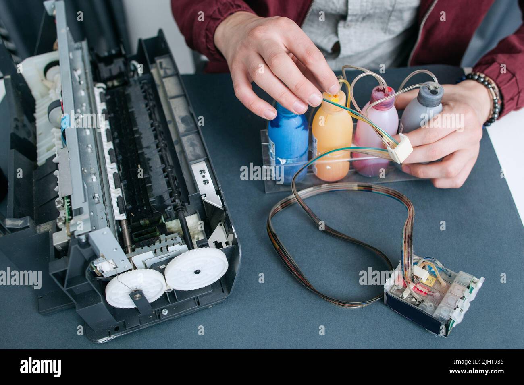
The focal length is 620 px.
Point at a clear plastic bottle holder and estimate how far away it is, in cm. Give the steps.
Position in the image: (287, 168)
Edges: (253, 166), (415, 177)
Apparent size = √((415 - 253)² + (177 - 166)²) = 162 px
True size ≈ 17.3 cm
Distance = focal length × true size / apparent size = 620 × 17.3 / 162 = 66.2 cm
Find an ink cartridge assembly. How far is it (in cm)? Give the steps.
Position in the image: (432, 296)
Edges: (384, 292), (474, 298)
Apparent size = √((474 - 384)² + (298 - 292)²) = 90 px
True size ≈ 8.1 cm
Distance = focal length × true size / apparent size = 620 × 8.1 / 90 = 55.8 cm
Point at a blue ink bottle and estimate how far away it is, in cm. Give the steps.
Position in the image: (288, 143)
Edges: (286, 108), (290, 184)
Apparent size = √((290 - 286)² + (184 - 108)²) = 76 px
True size ≈ 7.5 cm
Distance = focal length × true size / apparent size = 620 × 7.5 / 76 = 61.2 cm
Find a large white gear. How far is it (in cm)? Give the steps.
Position in the image: (196, 268)
Edges: (165, 278), (227, 259)
Apparent size = √((227 - 165)² + (278 - 259)²) = 65 px
True size ≈ 5.6 cm
Distance = focal length × true size / apparent size = 620 × 5.6 / 65 = 53.4 cm
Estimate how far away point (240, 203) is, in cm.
66.1
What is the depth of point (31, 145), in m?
0.661
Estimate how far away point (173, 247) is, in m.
0.543
